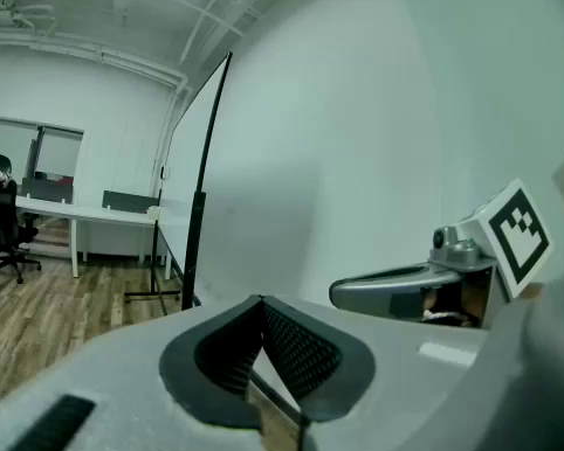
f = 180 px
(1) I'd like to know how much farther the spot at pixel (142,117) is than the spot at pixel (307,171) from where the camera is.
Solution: Around 39 inches.
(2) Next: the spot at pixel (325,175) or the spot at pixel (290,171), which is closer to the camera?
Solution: The spot at pixel (325,175).
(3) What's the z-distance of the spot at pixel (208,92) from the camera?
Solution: Around 24 inches.
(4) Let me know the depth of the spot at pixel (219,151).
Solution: Around 63 inches.
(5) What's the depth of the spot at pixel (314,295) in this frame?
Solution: Around 31 inches.
